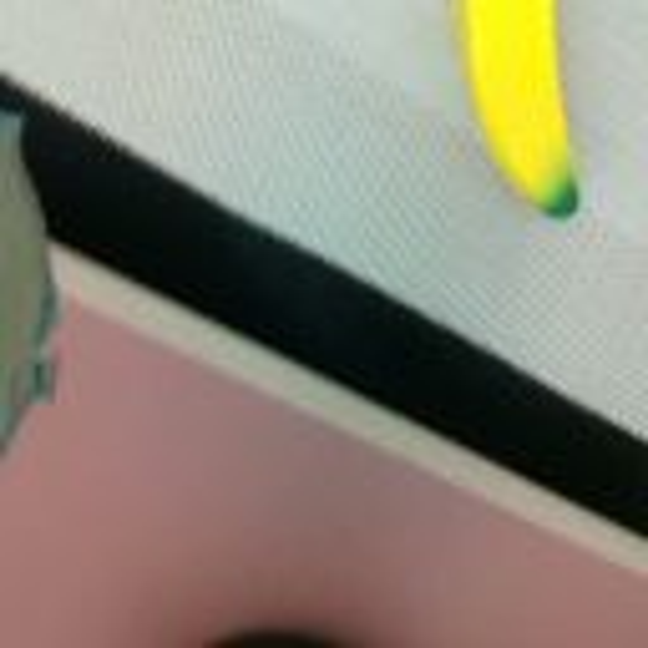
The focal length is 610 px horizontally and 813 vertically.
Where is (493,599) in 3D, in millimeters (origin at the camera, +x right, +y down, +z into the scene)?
(49, 58, 178)

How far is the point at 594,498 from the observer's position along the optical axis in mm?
203

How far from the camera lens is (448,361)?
0.611ft

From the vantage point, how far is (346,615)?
0.179 metres

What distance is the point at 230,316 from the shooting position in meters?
0.180

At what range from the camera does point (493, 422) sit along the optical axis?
0.193m

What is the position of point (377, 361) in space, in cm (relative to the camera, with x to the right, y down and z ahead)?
(1.6, 0.7, 18.6)

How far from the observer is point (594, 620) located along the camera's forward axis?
18.1 centimetres

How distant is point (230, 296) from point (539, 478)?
0.354 feet

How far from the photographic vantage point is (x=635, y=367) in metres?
0.185

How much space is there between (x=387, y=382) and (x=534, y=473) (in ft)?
0.179

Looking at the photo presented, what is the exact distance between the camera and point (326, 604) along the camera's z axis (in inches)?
7.00

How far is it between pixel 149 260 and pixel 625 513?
0.163 metres

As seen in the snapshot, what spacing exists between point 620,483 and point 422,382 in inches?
2.81

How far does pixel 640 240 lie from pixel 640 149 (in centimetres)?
2.0

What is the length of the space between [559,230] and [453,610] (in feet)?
0.283

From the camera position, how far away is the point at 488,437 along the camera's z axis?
0.640 ft

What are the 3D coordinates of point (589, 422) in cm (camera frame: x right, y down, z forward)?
(8.3, 2.2, 19.4)
